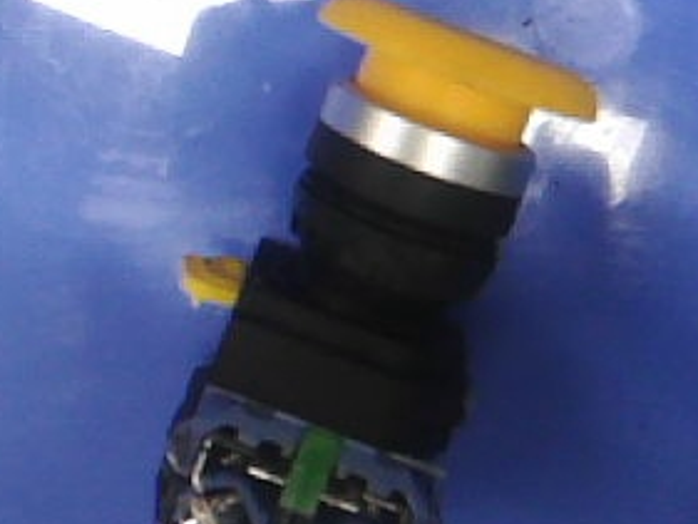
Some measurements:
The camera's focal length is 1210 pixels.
i need the depth for pixel 8,420 Answer: 190 mm
What distance is pixel 540,284 from the camera at? Answer: 186 mm
pixel 458,207 further from lens than pixel 100,58 Answer: no
Is pixel 281,358 more distant from the camera than 390 mm? Answer: no
